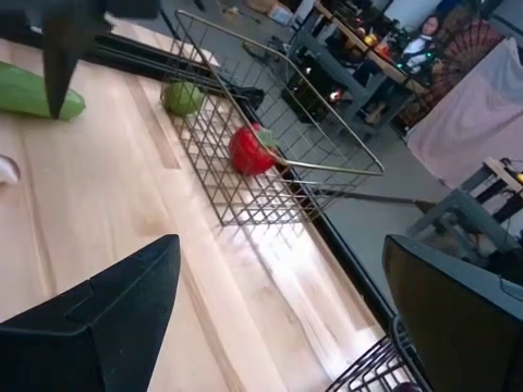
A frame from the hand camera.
### Would a small pan to the left move the green round fruit at (183, 99) closer to the edge of the picture?
No

### If the camera pans steadily, which direction, left or right, makes the green round fruit at (183, 99) drop out of view soonest?
Right

